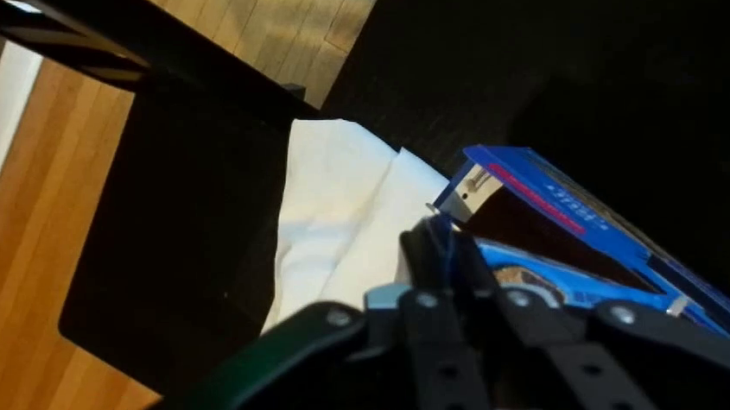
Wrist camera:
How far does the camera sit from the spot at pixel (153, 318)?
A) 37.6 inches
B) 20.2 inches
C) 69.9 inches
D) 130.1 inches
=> A)
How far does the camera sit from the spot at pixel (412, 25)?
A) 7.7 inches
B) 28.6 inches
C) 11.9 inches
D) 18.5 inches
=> D)
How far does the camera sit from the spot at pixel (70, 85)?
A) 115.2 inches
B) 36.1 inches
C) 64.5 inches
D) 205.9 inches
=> C)
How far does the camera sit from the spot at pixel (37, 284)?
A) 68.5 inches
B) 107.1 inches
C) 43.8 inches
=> A)
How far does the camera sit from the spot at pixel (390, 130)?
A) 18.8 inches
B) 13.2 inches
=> A)
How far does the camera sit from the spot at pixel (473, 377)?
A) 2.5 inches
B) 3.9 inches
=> B)
